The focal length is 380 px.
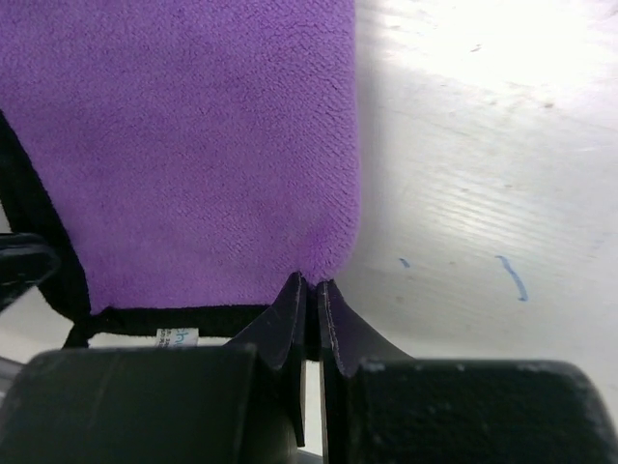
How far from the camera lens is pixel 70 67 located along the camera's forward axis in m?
0.140

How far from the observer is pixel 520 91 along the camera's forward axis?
128mm

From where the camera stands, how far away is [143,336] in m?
0.171

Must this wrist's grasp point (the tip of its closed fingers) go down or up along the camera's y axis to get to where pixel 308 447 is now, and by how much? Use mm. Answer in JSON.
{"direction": "down", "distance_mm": 98}

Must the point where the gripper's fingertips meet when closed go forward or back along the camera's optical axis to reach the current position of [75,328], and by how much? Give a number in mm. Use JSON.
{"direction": "forward", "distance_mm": 20}

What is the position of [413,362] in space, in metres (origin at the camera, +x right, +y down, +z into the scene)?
(0.009, 0.011, 0.034)

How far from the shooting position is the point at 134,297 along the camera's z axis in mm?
169

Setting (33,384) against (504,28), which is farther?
(504,28)

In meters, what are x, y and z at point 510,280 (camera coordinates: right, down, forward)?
(0.080, 0.018, 0.155)

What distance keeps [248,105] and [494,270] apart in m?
0.116

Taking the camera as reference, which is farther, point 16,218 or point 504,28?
point 16,218

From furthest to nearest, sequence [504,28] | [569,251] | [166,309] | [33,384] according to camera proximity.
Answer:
[166,309], [569,251], [504,28], [33,384]

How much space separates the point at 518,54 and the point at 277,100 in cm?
8.2

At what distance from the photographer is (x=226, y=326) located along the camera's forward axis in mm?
166

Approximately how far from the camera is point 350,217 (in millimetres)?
138

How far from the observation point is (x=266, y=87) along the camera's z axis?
0.429ft

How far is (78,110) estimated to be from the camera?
14.6 centimetres

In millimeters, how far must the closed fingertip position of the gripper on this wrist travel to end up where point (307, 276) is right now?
8

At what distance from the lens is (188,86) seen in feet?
0.446

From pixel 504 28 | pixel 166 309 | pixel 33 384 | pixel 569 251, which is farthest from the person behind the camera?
pixel 166 309

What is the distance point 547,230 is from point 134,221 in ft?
0.545

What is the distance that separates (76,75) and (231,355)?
15.3cm

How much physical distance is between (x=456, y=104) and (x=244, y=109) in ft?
0.246

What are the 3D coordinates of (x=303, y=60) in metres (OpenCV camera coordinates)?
(-0.004, -0.059, 0.125)

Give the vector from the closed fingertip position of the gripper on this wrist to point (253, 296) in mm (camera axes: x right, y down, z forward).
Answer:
(-25, 7, 12)
